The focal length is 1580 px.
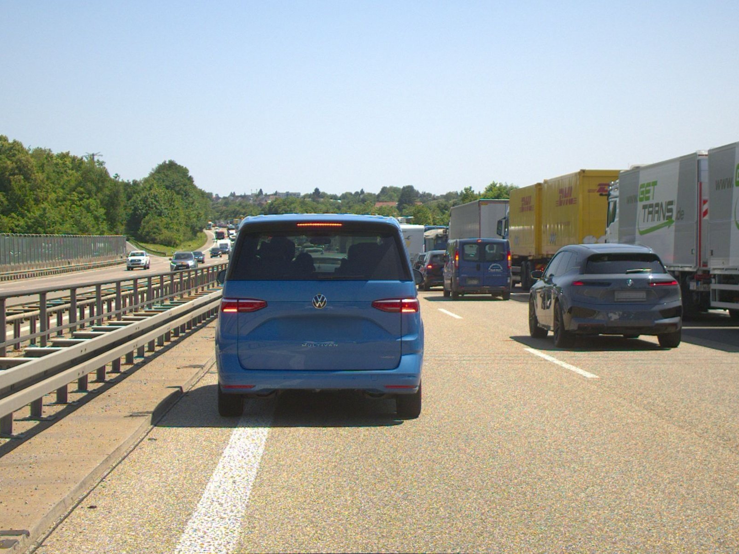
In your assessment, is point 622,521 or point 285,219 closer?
point 622,521

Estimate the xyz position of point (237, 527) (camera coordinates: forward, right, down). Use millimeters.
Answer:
(8846, -739, 1395)

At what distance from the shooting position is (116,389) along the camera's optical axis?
1674cm

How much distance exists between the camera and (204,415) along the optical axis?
14937 millimetres

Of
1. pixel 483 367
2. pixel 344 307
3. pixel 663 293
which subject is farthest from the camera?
pixel 663 293

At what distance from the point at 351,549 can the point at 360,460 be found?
3595mm

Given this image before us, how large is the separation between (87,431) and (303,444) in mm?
1757

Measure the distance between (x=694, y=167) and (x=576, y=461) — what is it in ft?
79.3

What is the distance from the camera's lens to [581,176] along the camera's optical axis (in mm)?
50914

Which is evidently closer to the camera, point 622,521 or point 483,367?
point 622,521

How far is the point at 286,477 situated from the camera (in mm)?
10875

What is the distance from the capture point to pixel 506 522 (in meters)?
9.16

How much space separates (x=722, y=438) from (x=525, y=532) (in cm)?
509

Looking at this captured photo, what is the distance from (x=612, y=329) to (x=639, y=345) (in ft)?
6.09

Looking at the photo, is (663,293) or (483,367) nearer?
(483,367)

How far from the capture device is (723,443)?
42.7ft

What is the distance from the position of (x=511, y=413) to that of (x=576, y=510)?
5765 mm

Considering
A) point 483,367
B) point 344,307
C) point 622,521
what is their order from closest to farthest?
point 622,521
point 344,307
point 483,367

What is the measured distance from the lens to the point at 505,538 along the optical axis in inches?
336

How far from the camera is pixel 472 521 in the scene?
9135 mm

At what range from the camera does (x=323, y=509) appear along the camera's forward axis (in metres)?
9.43

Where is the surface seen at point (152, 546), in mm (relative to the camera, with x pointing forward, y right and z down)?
(8282, -1137, 1404)

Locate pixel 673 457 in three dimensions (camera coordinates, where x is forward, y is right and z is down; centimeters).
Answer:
(1194, 228, 135)
